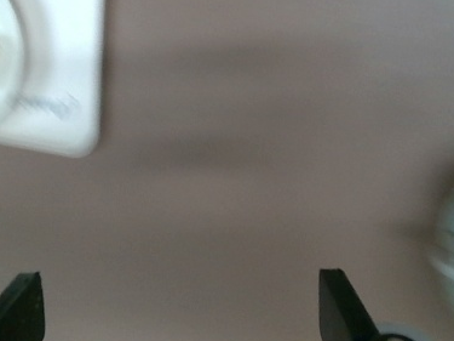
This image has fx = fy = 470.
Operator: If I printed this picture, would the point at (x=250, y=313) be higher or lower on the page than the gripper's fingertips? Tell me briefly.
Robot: In the picture, the point at (x=250, y=313) appears lower than the gripper's fingertips.
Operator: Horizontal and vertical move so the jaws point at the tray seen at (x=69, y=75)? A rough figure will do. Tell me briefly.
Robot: 6 in to the left and 2 in up should do it.
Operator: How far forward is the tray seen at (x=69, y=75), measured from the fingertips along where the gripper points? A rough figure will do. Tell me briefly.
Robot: Roughly 14 in.
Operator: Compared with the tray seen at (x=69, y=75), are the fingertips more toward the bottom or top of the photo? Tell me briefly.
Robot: The fingertips are closer to the bottom edge than the tray seen at (x=69, y=75).
